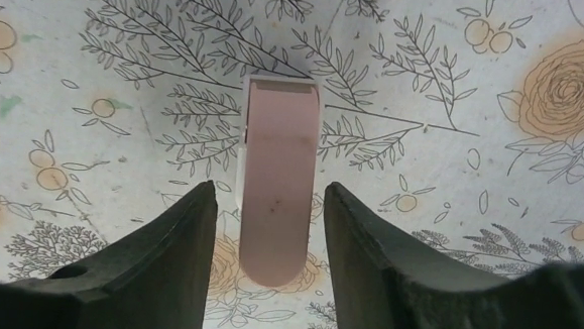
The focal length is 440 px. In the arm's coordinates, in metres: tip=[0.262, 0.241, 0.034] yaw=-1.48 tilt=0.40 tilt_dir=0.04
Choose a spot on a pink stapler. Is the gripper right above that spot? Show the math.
Pink stapler: pixel (277, 154)
Spot straight below the gripper: (269, 190)
Error right in the picture ≈ 0.003 m
Error up in the picture ≈ 0.020 m
Picture right, in the arm's axes = (cos(yaw), sin(yaw)) = (cos(-1.48), sin(-1.48)) = (0.091, -0.996)
Picture up, in the arm's axes = (-sin(yaw), cos(yaw)) = (0.996, 0.091)
Move = error right * picture right + error up * picture up = 0.003 * (0.091, -0.996) + 0.020 * (0.996, 0.091) = (0.020, -0.001) m
New position = tip + move = (0.262, 0.241) + (0.020, -0.001) = (0.282, 0.240) m
Distance to move = sqrt(0.020^2 + (-0.001)^2) = 0.02002 m
Lined up (within 0.02 m)? 0.02002 >= 0.02, so no
